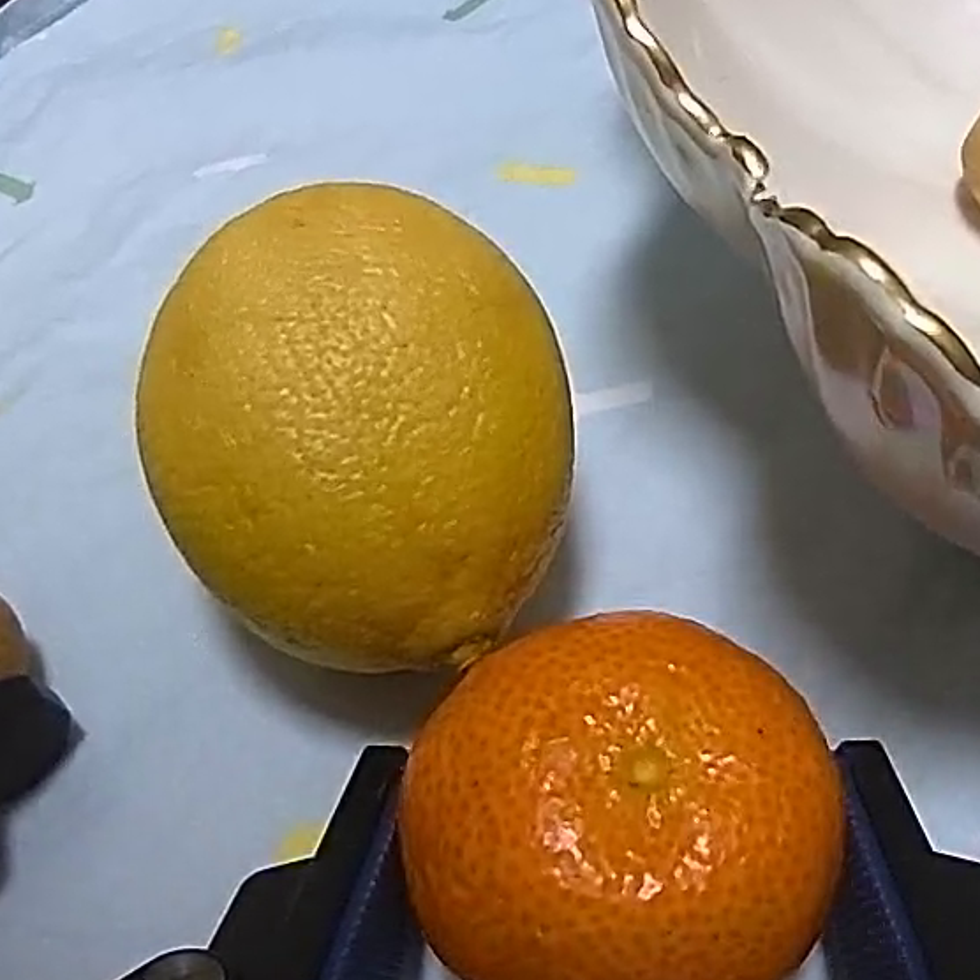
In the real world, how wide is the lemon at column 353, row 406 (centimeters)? Approximately 5.1 centimeters
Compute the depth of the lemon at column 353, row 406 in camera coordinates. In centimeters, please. Approximately 10.9 centimeters
